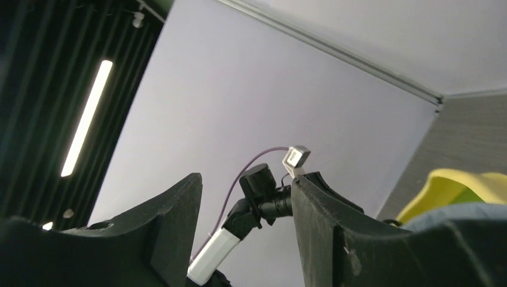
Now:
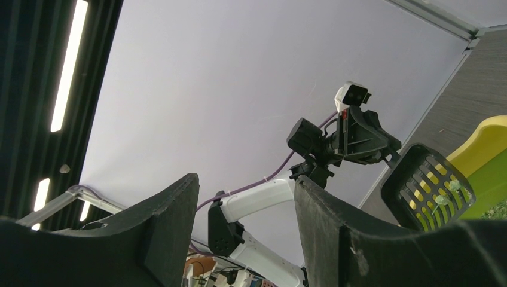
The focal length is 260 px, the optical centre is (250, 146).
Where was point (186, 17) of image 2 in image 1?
[196, 82]
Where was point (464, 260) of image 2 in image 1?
on the gripper
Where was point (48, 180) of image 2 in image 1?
[51, 224]
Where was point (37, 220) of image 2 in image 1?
hidden
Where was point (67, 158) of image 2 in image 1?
[73, 202]
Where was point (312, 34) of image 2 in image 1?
[303, 97]
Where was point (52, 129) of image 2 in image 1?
[63, 174]
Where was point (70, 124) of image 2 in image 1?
[80, 171]
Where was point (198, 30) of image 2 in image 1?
[206, 92]
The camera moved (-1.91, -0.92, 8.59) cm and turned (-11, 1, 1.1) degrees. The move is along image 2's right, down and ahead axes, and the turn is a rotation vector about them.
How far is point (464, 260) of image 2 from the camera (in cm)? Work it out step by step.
Match in image 1: it moves with the camera, so can't triangulate
Estimated depth ~ 3.5 cm
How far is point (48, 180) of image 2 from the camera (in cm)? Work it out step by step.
Match in image 1: (51, 224)
Lens distortion: small
Without the rotation = (51, 224) rotated by (11, -1, -1.1) degrees = (53, 176)
Shift in x = 53 - 48 = 5 px, too small to triangulate
Estimated depth ~ 251.5 cm
